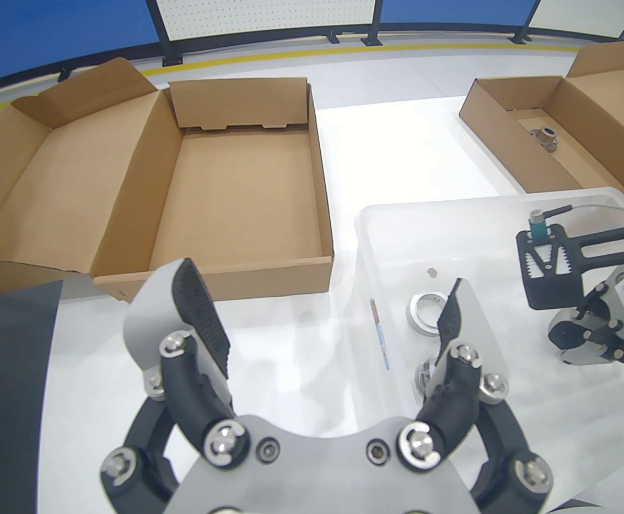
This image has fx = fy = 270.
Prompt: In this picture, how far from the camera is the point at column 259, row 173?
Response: Depth: 37.8 centimetres.

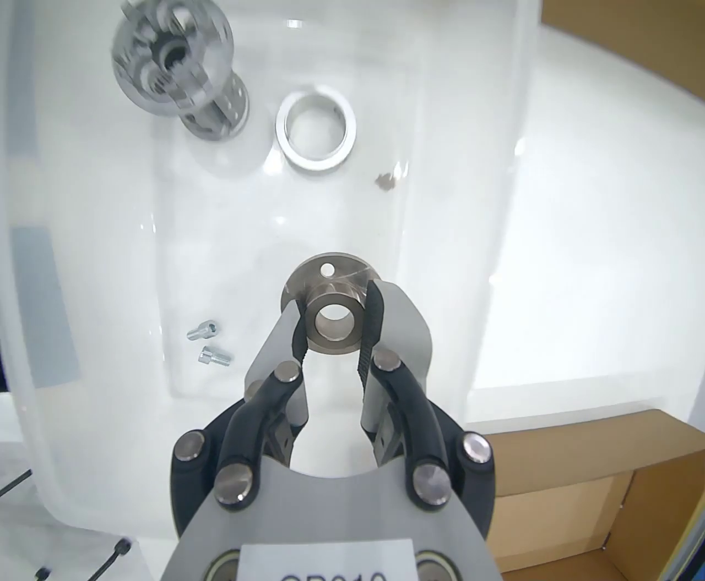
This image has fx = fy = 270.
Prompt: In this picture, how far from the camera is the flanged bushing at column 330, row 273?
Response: Depth: 12.7 centimetres.

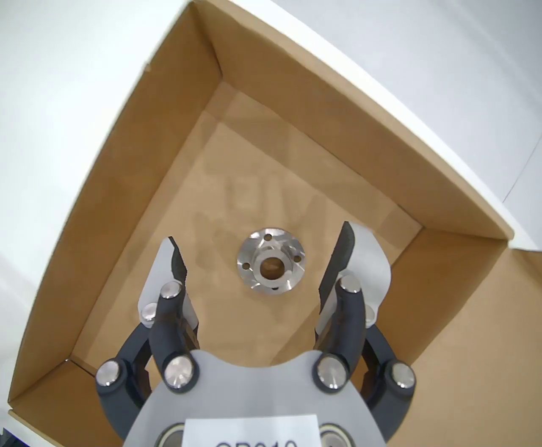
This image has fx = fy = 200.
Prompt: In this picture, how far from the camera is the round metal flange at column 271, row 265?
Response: Depth: 16.8 centimetres.

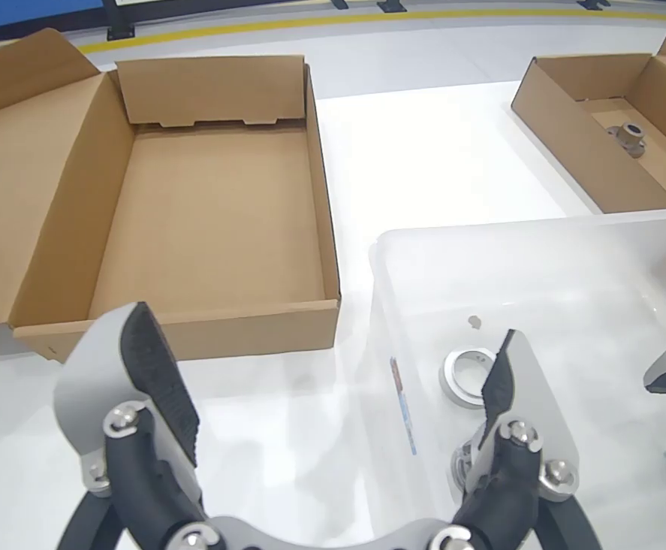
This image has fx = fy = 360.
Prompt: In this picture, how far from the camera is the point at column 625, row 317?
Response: Depth: 32.7 centimetres.

